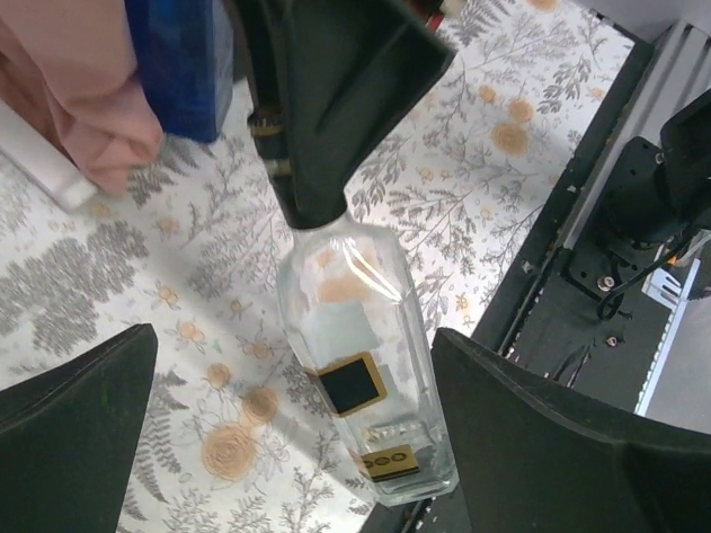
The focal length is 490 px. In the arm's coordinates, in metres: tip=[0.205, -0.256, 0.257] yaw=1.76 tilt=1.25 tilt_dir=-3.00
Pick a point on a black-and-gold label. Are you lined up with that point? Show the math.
Black-and-gold label: pixel (348, 382)
Spot straight below the gripper: (254, 415)
Offset right in the picture: about 0.036 m
Offset up in the picture: about 0.000 m
Picture right, in the arm's axes = (cos(yaw), sin(yaw)) = (cos(1.76), sin(1.76)) = (-0.188, 0.982)
Picture up, in the arm's axes = (-sin(yaw), cos(yaw)) = (-0.982, -0.188)
Move = offset right * picture right + offset up * picture up = 0.036 * (-0.188, 0.982) + 0.000 * (-0.982, -0.188) = (-0.007, 0.035) m
New position = tip + move = (0.205, -0.256) + (-0.007, 0.035) = (0.198, -0.221) m
Length of the move = sqrt((-0.007)^2 + 0.035^2) = 0.036 m
Lined up (within 0.02 m)? 0.036 >= 0.02, so no
